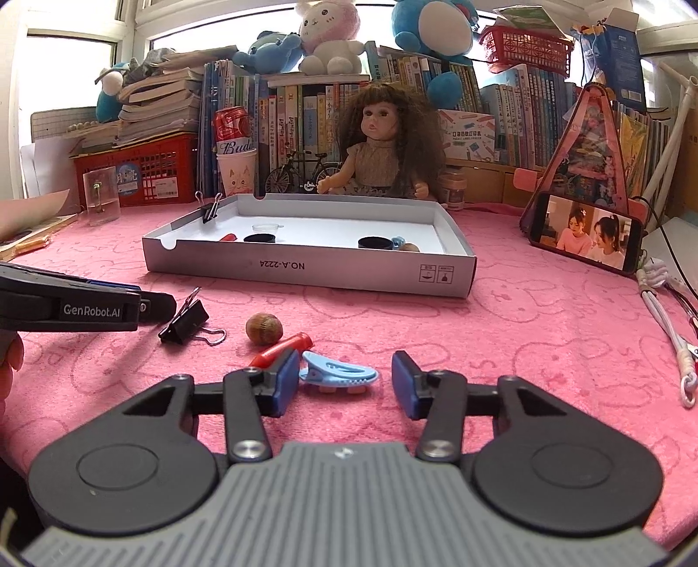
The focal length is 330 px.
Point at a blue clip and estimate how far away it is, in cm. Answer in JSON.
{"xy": [338, 374], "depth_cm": 15.3}
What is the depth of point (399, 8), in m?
0.50
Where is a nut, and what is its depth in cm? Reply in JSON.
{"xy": [264, 329], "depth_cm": 18.2}
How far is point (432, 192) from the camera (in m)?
0.51
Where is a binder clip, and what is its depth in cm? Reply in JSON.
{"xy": [185, 323], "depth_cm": 18.9}
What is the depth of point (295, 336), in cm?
18.0
